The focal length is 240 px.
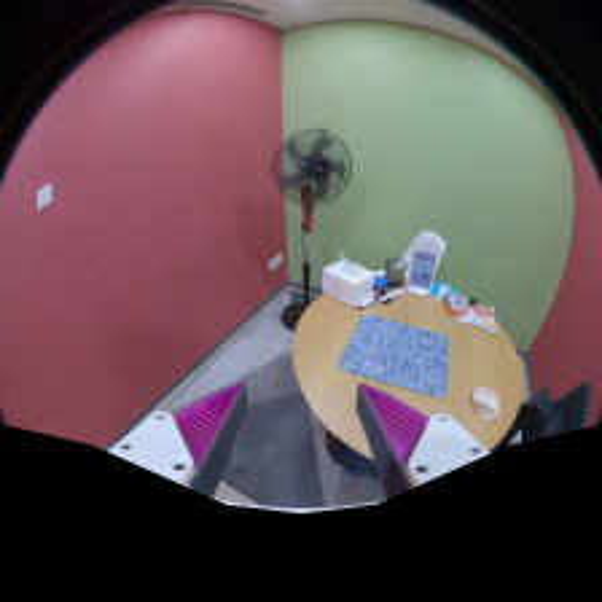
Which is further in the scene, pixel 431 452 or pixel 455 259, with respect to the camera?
pixel 455 259

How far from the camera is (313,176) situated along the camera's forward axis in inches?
42.34

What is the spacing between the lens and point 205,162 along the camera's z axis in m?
1.046

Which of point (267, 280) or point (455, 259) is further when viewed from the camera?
point (267, 280)

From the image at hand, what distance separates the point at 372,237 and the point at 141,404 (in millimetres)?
1913

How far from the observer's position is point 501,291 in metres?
1.259

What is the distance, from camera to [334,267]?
0.838 metres

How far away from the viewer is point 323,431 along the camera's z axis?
3.603 feet

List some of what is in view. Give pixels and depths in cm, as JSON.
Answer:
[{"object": "round wooden table", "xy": [345, 377], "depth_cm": 55.3}, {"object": "small white mouse", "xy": [485, 401], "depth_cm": 39.7}, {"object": "blue patterned mat", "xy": [396, 350], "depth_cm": 61.4}]

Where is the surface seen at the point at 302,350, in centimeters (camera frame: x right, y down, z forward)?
(0.3, 13.8, 63.4)

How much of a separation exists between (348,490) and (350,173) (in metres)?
1.660

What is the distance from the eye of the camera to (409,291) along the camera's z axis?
868mm

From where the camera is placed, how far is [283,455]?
0.985 meters

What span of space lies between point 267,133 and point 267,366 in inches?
63.84

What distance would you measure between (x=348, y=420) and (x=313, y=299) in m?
1.702

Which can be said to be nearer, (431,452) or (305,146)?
(431,452)

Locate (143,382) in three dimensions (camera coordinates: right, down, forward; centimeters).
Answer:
(-90.4, 47.5, 106.0)

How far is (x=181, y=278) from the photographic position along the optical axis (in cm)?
116.8
